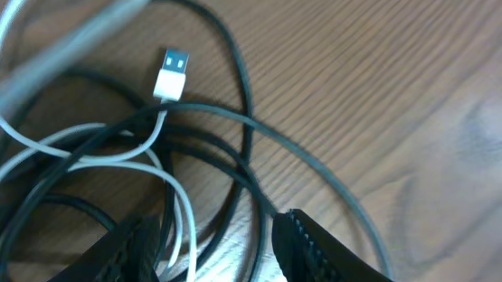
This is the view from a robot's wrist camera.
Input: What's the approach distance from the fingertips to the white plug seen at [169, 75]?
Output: Roughly 0.07 m ahead of the tips.
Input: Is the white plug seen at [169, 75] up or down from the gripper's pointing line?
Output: You'd move up.
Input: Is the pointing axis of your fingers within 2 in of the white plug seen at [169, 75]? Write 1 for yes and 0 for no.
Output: 1
